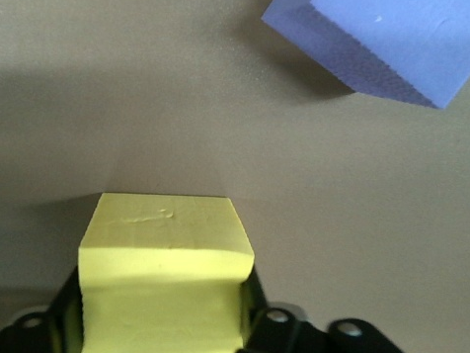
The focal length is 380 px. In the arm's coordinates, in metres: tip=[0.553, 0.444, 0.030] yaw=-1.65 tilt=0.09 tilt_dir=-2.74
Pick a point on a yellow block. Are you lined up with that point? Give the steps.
Yellow block: pixel (165, 284)
Where the gripper would land: (164, 280)
Error right in the picture ≈ 0.001 m
Error up in the picture ≈ 0.015 m
Picture right, in the arm's axes = (cos(yaw), sin(yaw)) = (cos(-1.65), sin(-1.65)) = (-0.079, -0.997)
Picture up, in the arm's axes = (-sin(yaw), cos(yaw)) = (0.997, -0.079)
Move = error right × picture right + error up × picture up = 0.001 × (-0.079, -0.997) + 0.015 × (0.997, -0.079) = (0.015, -0.002) m
Goal = tip + move = (0.553, 0.444) + (0.015, -0.002) = (0.568, 0.442) m
Distance to move = √(0.015² + (-0.002)²) = 0.015 m
Lined up (within 0.02 m)? 0.015 < 0.02, so yes
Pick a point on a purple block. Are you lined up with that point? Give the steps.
Purple block: pixel (390, 11)
Where the gripper would land: (164, 280)
Error right in the picture ≈ 0.074 m
Error up in the picture ≈ 0.106 m
Picture right, in the arm's axes = (cos(yaw), sin(yaw)) = (cos(-1.65), sin(-1.65)) = (-0.079, -0.997)
Picture up, in the arm's axes = (-sin(yaw), cos(yaw)) = (0.997, -0.079)
Move = error right × picture right + error up × picture up = 0.074 × (-0.079, -0.997) + 0.106 × (0.997, -0.079) = (0.100, -0.082) m
Goal = tip + move = (0.553, 0.444) + (0.100, -0.082) = (0.653, 0.362) m
Distance to move = √(0.100² + (-0.082)²) = 0.129 m
Lined up (within 0.02 m)? 0.129 ≥ 0.02, so no
